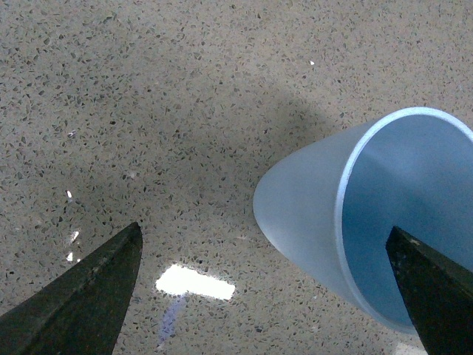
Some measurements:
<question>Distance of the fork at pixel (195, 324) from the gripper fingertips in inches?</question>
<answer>no fork in this image</answer>
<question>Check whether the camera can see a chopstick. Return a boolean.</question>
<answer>false</answer>
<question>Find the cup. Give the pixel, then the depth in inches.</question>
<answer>(318, 214), 3.8 inches</answer>
